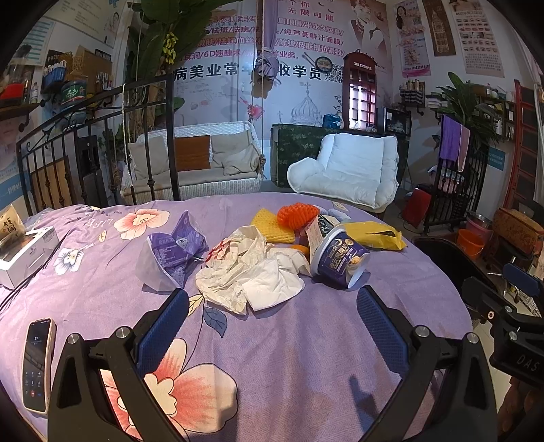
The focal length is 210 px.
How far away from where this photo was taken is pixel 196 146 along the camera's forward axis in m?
1.699

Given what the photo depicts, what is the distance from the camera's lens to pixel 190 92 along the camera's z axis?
2.036 m

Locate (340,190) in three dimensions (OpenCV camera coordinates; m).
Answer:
(0.434, -0.253, 1.293)

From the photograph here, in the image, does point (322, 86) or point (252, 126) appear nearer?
point (252, 126)

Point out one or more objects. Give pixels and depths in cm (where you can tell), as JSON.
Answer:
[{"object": "phone", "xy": [37, 364]}, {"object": "white box", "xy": [24, 252]}, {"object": "torn purple wrapper", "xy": [173, 252], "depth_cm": 28.5}]

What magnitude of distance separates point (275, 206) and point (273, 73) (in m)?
2.121

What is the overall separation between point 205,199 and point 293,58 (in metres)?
2.648

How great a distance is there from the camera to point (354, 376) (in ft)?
0.506

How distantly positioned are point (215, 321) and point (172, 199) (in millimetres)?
1318

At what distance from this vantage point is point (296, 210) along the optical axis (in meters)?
0.392

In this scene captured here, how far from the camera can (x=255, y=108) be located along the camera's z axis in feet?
7.550

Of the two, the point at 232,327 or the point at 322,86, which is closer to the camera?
the point at 232,327

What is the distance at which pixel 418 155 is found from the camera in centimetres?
228.9

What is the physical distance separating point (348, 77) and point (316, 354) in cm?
312.8

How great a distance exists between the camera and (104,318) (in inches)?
7.70

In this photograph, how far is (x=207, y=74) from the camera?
196.9 centimetres

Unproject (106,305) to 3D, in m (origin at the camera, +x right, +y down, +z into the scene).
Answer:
(-0.241, 0.111, 0.214)

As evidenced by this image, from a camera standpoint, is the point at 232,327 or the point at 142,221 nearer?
the point at 232,327
